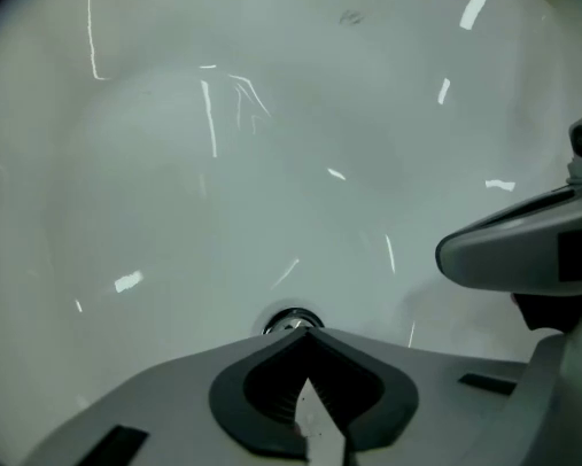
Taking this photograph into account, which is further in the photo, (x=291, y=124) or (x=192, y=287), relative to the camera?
(x=291, y=124)

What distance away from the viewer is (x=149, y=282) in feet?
0.455

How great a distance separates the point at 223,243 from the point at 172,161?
141 mm

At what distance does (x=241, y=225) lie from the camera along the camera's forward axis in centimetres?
19.1

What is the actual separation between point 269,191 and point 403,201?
178 mm

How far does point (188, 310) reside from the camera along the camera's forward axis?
141mm

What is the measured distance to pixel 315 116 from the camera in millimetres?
250

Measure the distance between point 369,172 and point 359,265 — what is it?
13.2cm

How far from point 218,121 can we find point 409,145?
290mm

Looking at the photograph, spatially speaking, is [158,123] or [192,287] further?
[158,123]

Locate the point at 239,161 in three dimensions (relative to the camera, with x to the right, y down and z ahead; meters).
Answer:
(-0.071, -0.098, 0.226)

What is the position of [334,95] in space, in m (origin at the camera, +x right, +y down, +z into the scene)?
(0.066, -0.222, 0.236)

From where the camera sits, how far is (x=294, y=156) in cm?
23.5

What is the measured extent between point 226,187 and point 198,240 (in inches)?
2.92

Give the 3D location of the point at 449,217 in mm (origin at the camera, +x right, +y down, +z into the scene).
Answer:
(203, -24, 173)

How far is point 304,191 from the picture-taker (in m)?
0.221

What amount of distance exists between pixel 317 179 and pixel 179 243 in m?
0.181

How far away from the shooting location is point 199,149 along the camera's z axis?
0.726 ft

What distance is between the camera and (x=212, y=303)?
150 millimetres

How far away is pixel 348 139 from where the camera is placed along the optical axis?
0.780 ft
